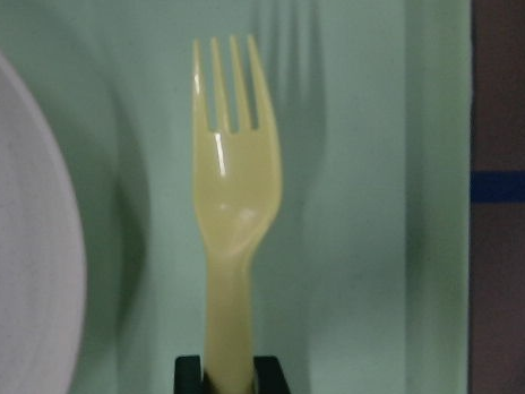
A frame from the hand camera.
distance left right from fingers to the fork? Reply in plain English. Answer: To be in line with the fork, the fingertips should slide 0.3 cm to the right.
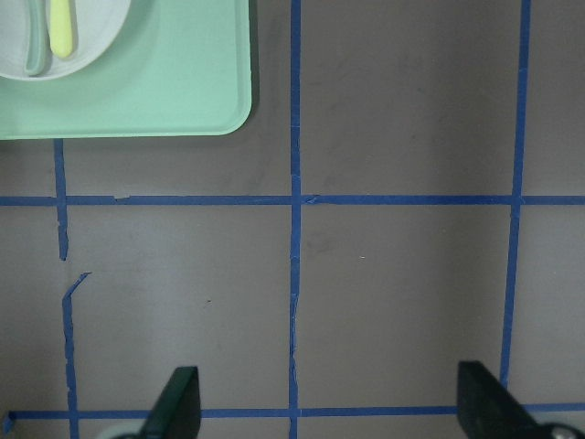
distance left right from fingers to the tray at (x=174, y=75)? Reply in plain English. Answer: To be in line with the tray, the fingertips should slide 13.5 cm to the left.
